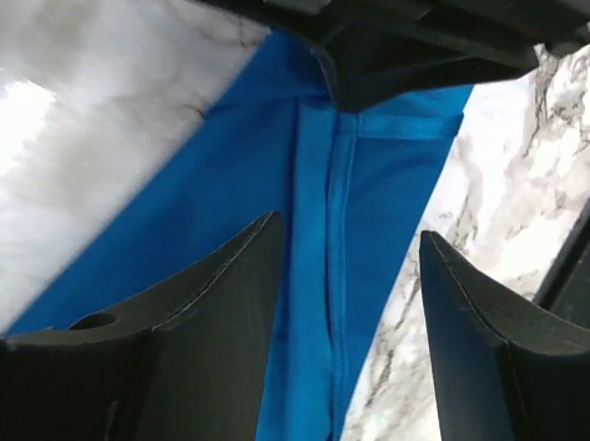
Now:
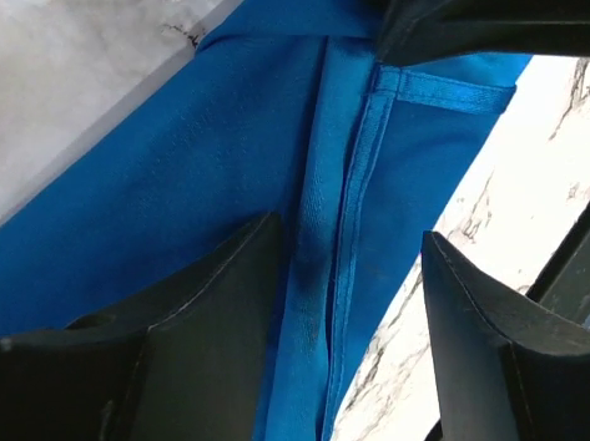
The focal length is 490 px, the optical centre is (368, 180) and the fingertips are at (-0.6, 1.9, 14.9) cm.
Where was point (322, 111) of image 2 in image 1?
[301, 151]
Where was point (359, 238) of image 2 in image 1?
[346, 247]
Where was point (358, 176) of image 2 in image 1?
[338, 198]
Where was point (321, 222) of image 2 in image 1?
[311, 237]
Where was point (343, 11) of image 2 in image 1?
[304, 79]
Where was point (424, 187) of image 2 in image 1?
[397, 204]
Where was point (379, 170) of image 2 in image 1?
[354, 192]
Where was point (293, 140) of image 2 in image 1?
[284, 176]
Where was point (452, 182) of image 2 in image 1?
[421, 199]
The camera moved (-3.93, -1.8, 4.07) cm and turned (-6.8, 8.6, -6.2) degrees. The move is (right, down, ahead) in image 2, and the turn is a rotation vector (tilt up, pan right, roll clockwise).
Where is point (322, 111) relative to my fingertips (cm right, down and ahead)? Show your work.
In image 1: (301, 151)
Lens distortion: small
With the camera's turn undone = (301, 151) rotated by (6.8, -8.6, 6.2) degrees = (229, 78)
Parallax in x = 229 - 322 = -93 px
Pixels from centre = 229 - 368 = -139 px
Depth = (focal length · move right - pixels from centre · move ahead) / parallax = (490 · (-3.93) - (-139) · 4.07) / (-93) = (-1925.7 - (-565.73)) / (-93) = -1359.97 / (-93) = 14.6 cm
Right of the camera = (x - centre x) · depth / focal length = (322 - 368) · 14.6 / 490 = -1.4 cm
Down from the camera = (y - centre y) · depth / focal length = (111 - 180) · 14.6 / 490 = -2.1 cm
From the fingertips = (right, down, depth) - fingertips = (-1.4, -2.1, 14.6) - (-0.6, 1.9, 14.9) = (-0.8, -4.0, -0.3) cm
Is that point where the fingertips would close? no
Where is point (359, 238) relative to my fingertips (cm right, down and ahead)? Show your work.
In image 1: (346, 247)
Lens distortion: small
With the camera's turn undone = (346, 247) rotated by (6.8, -8.6, 6.2) degrees = (268, 182)
Parallax in x = 268 - 359 = -91 px
Pixels from centre = 268 - 368 = -100 px
Depth = (focal length · move right - pixels from centre · move ahead) / parallax = (490 · (-3.93) - (-100) · 4.07) / (-91) = (-1925.7 - (-407)) / (-91) = -1518.7 / (-91) = 16.7 cm
Right of the camera = (x - centre x) · depth / focal length = (359 - 368) · 16.7 / 490 = -0.3 cm
Down from the camera = (y - centre y) · depth / focal length = (238 - 180) · 16.7 / 490 = 2.0 cm
From the fingertips = (right, down, depth) - fingertips = (-0.3, 2.0, 16.7) - (-0.6, 1.9, 14.9) = (0.3, 0.1, 1.8) cm
Is that point where the fingertips would close? maybe
